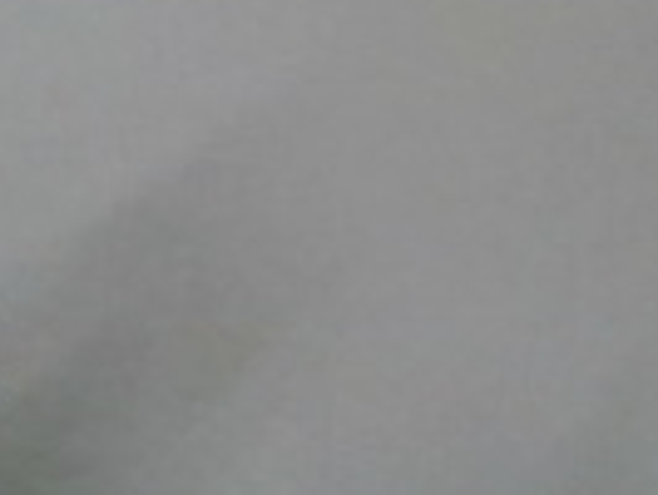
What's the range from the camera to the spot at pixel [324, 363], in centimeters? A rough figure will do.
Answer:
16
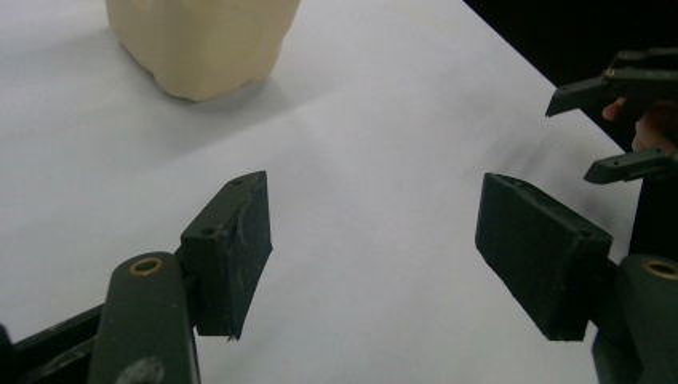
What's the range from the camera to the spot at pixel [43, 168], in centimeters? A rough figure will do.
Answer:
16
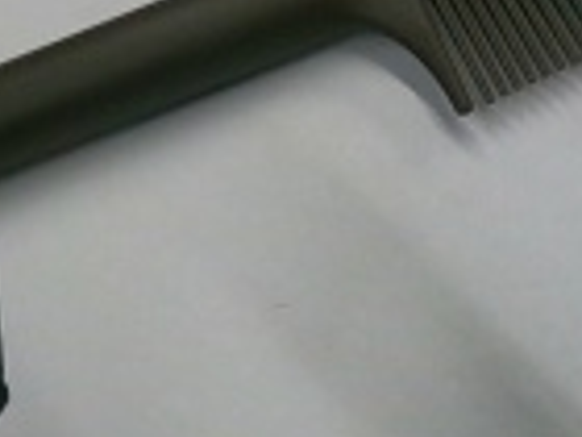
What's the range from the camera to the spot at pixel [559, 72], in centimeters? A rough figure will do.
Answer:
16
